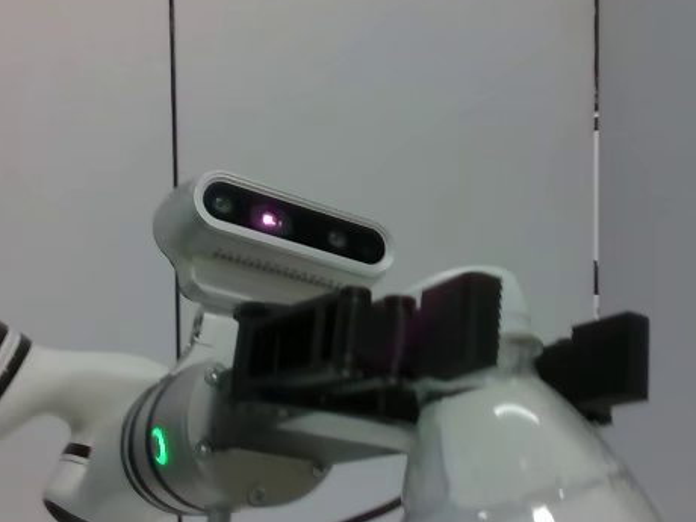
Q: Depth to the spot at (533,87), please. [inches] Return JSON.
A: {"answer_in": 34.4}
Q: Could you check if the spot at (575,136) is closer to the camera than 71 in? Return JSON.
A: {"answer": true}
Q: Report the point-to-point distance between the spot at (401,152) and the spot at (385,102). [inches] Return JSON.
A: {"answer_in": 1.9}
